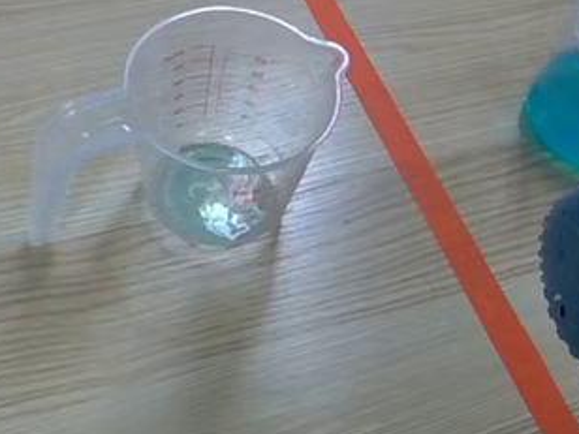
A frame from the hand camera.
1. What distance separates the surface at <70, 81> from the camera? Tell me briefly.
Approximately 409 mm.
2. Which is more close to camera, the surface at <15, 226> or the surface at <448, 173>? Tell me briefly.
The surface at <15, 226> is closer.
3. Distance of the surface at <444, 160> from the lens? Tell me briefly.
Depth: 430 mm.
